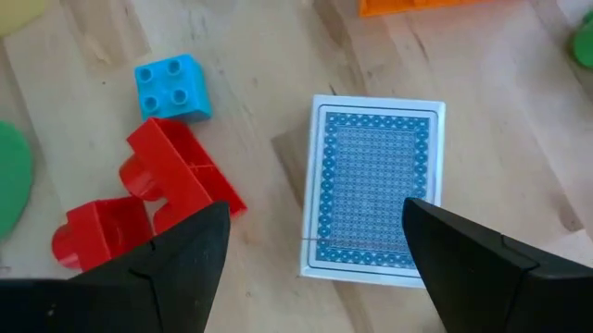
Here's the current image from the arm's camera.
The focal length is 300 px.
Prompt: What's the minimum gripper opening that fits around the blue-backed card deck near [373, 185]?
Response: 2.6in

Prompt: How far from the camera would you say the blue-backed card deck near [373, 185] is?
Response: 5.8in

